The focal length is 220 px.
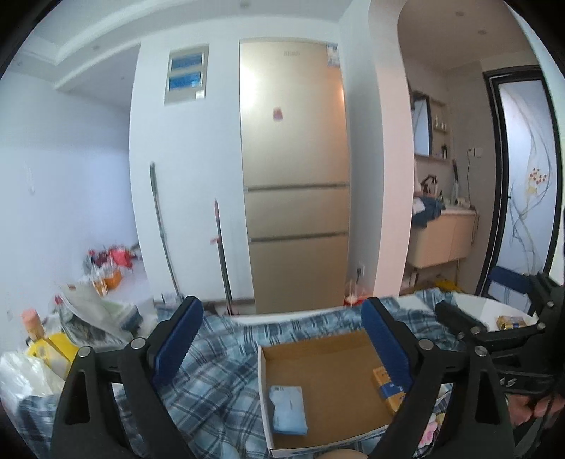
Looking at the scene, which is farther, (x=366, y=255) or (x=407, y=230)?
(x=366, y=255)

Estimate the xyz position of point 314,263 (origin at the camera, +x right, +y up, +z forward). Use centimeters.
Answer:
(16.7, -13.1, 112.2)

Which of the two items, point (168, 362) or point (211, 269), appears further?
point (211, 269)

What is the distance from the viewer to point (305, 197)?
40.32 inches

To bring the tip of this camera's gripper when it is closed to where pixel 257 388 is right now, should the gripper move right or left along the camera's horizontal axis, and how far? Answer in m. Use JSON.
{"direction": "left", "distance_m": 0.037}

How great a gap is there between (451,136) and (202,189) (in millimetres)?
2333

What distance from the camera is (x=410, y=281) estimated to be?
1787 mm

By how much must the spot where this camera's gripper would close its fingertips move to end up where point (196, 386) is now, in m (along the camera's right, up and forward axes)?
(-0.125, -0.179, 0.112)

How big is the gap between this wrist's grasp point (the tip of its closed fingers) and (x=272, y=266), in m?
0.980

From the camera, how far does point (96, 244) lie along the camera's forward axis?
2.098m

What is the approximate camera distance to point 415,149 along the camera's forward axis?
1.588 m

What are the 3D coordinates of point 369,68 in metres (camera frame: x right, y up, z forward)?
(0.551, 1.077, 0.982)

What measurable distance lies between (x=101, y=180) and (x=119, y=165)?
44.7 centimetres

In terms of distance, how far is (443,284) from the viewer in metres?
1.752

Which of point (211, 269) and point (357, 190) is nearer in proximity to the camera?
point (357, 190)

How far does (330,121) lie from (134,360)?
3.635 feet

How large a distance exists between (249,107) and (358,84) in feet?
2.847

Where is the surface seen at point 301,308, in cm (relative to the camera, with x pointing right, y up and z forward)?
(10.8, -39.9, 119.6)

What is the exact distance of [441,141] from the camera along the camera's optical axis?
1.486 meters

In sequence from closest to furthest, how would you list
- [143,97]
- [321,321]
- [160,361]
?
[160,361] < [321,321] < [143,97]

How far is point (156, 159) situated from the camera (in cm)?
132.7

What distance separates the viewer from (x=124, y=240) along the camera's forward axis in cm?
268.5

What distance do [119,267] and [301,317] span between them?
8.849ft

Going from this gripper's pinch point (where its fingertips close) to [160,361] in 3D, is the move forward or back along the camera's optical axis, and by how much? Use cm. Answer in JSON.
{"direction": "back", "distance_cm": 6.4}

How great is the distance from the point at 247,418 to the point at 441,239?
1611 millimetres

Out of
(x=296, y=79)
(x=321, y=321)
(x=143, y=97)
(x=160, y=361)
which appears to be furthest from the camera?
(x=143, y=97)

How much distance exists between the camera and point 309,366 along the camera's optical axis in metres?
0.308
